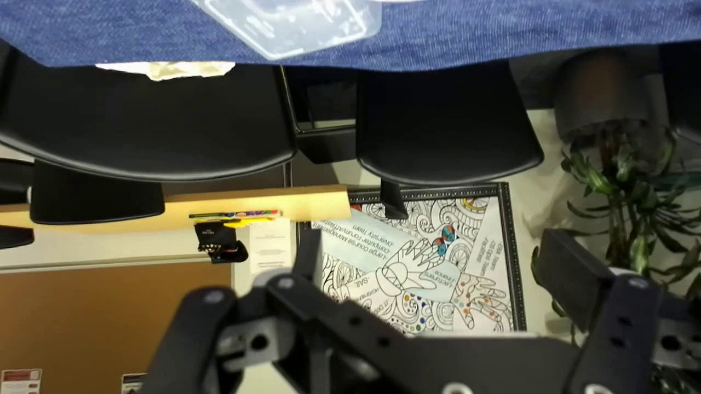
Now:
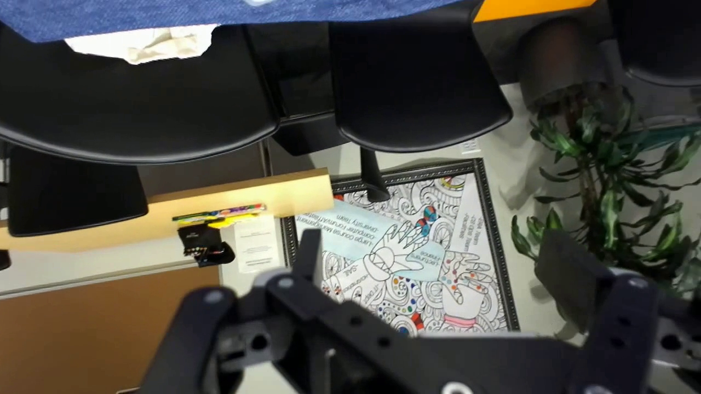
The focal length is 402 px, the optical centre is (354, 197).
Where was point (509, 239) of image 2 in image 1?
[528, 269]
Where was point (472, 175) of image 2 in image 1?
[495, 199]
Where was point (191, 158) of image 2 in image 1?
[205, 179]
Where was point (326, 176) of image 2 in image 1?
[344, 192]
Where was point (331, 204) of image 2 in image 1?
[348, 215]
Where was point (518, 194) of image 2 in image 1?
[542, 223]
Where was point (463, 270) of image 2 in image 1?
[477, 294]
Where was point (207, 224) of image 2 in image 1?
[223, 223]
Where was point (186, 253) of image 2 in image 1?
[200, 248]
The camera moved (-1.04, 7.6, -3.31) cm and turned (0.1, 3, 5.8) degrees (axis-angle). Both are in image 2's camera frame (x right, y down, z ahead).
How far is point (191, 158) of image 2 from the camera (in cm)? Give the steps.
In image 1: (205, 179)
Lens distortion: small
Corrected for the turn = (205, 179) rotated by (-0.1, -3, -5.8) degrees = (180, 196)
Disparity in y = 196 - 158 = 38 px
Pixels from centre = 196 - 197 = -1 px
Depth = (focal length * move down - pixels from centre * move ahead) / disparity = (402 * 7.6 - (-1) * (-3.31)) / 38 = (3055.2 - 3.31) / 38 = 3051.89 / 38 = 80.3 cm
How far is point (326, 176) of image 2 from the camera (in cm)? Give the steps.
In image 1: (344, 192)
Lens distortion: small
Corrected for the turn = (344, 192) rotated by (-0.1, -3, -5.8) degrees = (323, 195)
Disparity in y = 195 - 176 = 19 px
Pixels from centre = 195 - 197 = -2 px
Depth = (focal length * move down - pixels from centre * move ahead) / disparity = (402 * 7.6 - (-2) * (-3.31)) / 19 = (3055.2 - 6.62) / 19 = 3048.58 / 19 = 160.5 cm
